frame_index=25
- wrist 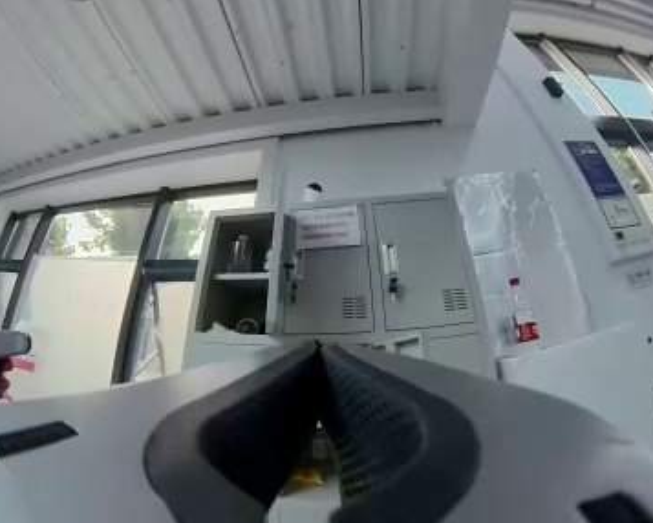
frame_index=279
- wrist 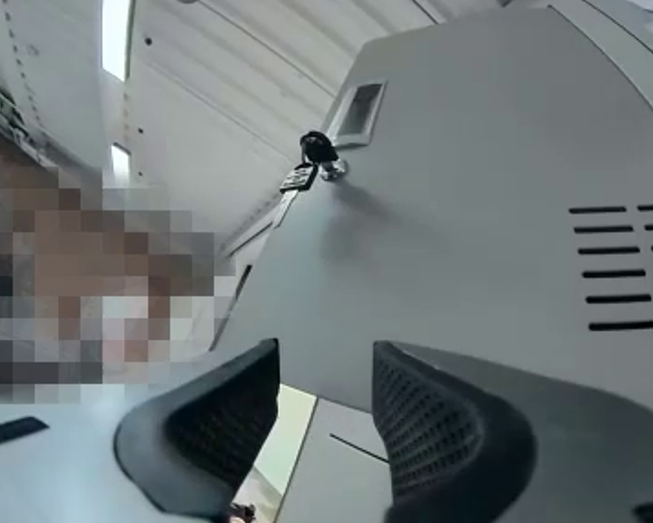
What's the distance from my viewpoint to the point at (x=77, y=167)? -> 10.8 ft.
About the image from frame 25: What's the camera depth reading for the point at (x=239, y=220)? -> 3.3 ft.
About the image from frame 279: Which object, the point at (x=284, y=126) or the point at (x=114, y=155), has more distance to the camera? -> The point at (x=114, y=155).
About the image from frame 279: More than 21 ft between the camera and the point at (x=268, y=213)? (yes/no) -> No.
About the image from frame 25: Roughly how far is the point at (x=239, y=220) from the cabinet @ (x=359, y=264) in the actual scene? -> 1.6 ft.
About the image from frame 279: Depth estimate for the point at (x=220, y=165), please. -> 8.3 ft.
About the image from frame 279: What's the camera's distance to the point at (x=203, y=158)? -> 8.2 ft.
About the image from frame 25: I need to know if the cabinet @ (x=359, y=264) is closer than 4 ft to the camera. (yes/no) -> Yes.
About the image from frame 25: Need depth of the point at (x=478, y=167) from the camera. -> 4.8 ft.
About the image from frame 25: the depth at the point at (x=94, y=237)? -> 6.8 ft.
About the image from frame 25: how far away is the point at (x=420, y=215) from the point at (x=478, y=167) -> 3.0 ft.
